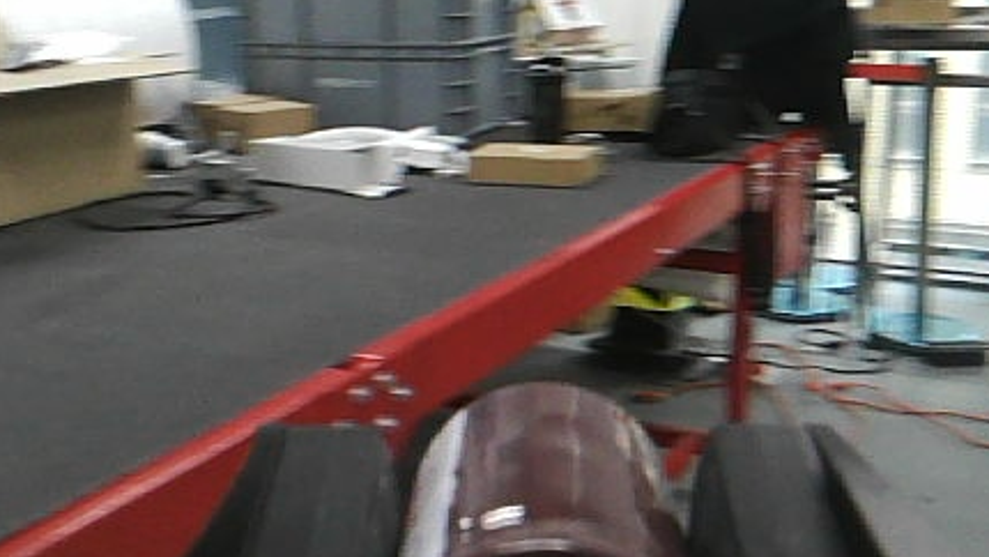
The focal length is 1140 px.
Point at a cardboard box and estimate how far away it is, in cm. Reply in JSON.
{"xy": [500, 164], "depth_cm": 192.6}
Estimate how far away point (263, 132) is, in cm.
216.4
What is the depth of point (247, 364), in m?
1.123
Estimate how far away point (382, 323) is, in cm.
123.8
